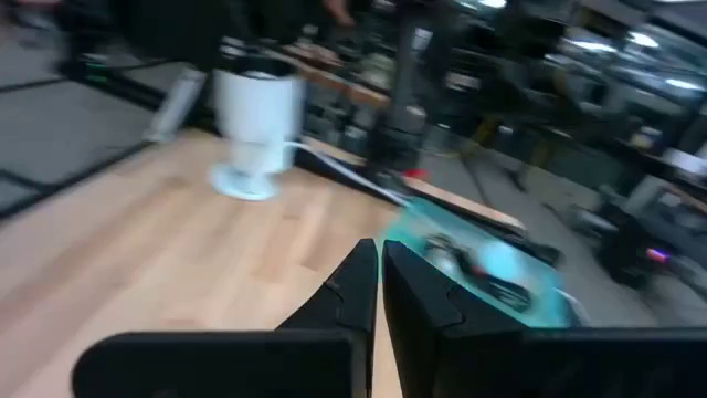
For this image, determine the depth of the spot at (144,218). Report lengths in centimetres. Approximately 42.5 centimetres
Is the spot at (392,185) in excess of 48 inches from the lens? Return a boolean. False
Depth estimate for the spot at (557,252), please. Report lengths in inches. Approximately 29.1 inches
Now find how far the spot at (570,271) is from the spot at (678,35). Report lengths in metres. Approximately 2.935 metres
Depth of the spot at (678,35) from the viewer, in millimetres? Approximately 3668 millimetres
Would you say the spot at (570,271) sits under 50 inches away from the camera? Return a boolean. False
